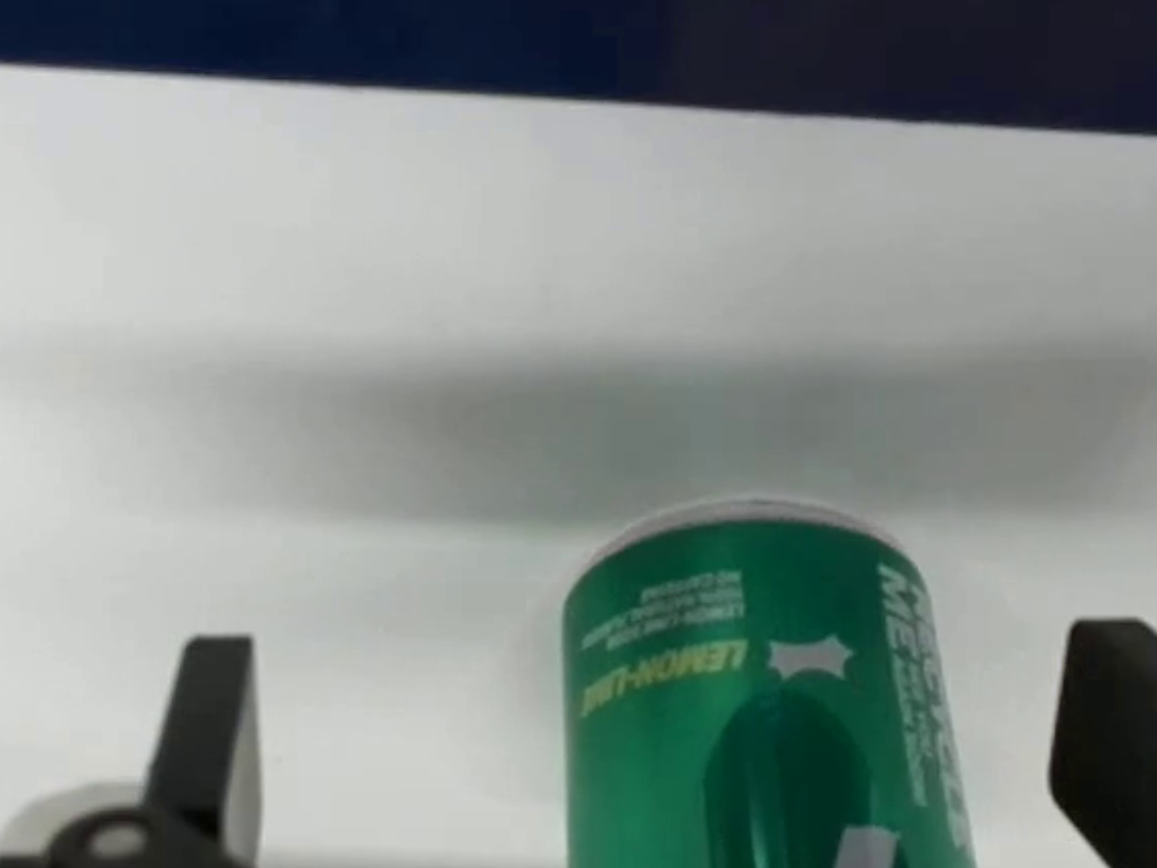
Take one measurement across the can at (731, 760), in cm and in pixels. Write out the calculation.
Actual span ≈ 5.7 cm
Edges: (565, 770), (956, 747)
Span in the image = sqrt((956 - 565)^2 + (770 - 747)^2) = 392 px
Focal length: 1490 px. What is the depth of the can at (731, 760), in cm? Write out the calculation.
Depth = focal length * actual span / span in the image = 1490 * 5.7 / 392 = 21.7 cm
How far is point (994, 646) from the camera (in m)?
0.255
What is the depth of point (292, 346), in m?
0.199
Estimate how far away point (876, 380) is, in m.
0.201
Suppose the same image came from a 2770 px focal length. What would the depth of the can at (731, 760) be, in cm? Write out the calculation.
Depth = focal length * actual span / span in the image = 2770 * 5.7 / 392 = 40.3 cm
